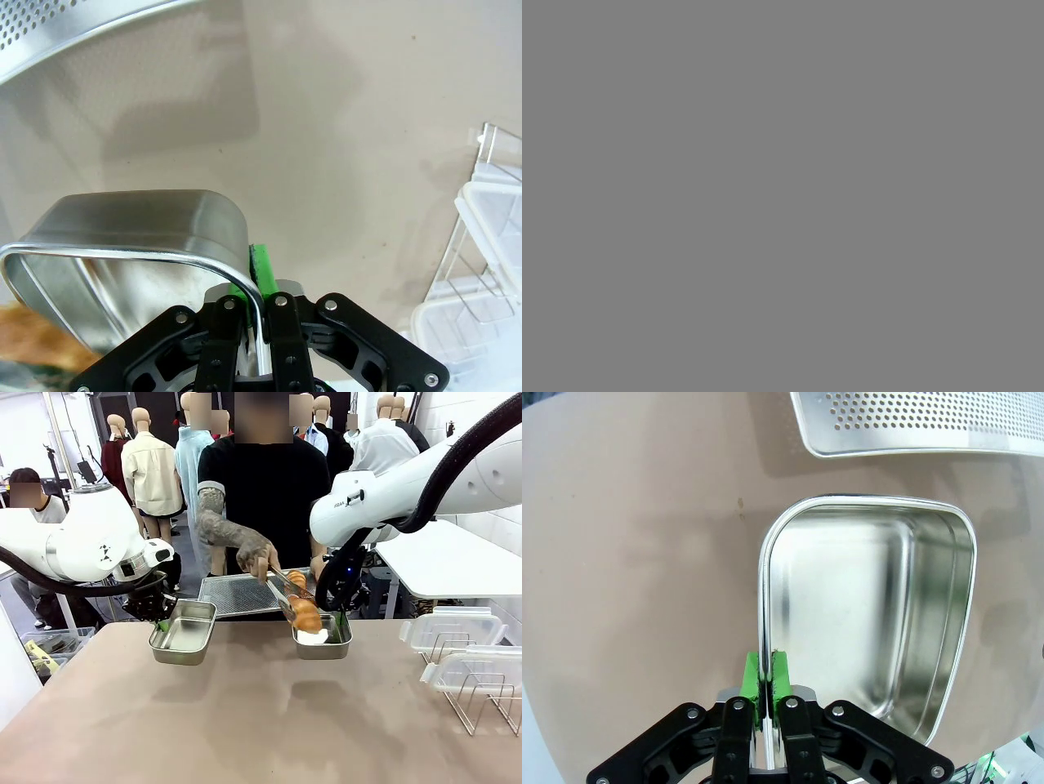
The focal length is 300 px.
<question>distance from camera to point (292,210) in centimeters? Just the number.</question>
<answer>26.7</answer>
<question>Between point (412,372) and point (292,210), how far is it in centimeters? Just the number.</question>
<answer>20.4</answer>
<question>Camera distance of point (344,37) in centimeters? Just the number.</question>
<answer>20.3</answer>
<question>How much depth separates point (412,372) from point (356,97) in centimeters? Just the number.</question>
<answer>15.5</answer>
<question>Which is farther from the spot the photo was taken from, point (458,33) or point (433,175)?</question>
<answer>point (433,175)</answer>
